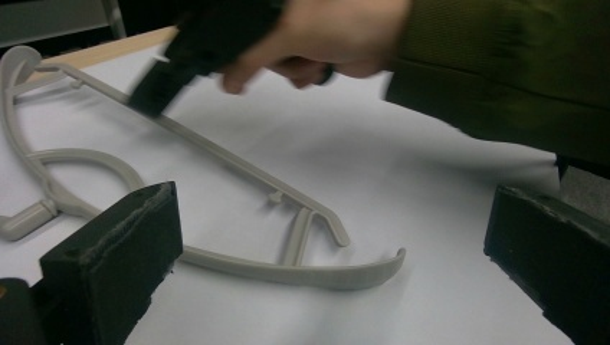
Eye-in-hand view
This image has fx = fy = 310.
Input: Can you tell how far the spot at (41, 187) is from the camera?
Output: Roughly 22.7cm.
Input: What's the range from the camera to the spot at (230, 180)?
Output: Roughly 25.5cm.
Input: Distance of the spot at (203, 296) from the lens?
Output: Roughly 18.2cm.
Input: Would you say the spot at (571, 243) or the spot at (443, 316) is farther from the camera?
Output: The spot at (443, 316).
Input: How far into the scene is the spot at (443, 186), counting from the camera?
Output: Roughly 27.7cm.
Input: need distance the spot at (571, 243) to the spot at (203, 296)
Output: Roughly 17.4cm.
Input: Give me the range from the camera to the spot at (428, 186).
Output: Roughly 27.5cm.
